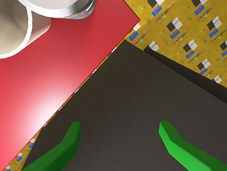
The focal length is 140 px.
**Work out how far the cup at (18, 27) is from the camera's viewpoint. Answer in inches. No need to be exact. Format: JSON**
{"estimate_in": 8}

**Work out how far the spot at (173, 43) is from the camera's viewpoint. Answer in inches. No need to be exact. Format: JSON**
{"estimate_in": 46}

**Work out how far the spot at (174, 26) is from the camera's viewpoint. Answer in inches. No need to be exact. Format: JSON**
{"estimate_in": 44}

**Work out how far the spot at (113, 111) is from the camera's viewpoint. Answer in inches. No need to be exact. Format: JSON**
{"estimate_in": 21}

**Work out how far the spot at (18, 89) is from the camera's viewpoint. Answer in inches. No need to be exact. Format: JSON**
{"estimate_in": 9}

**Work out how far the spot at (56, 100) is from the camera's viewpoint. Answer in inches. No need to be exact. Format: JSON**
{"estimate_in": 10}

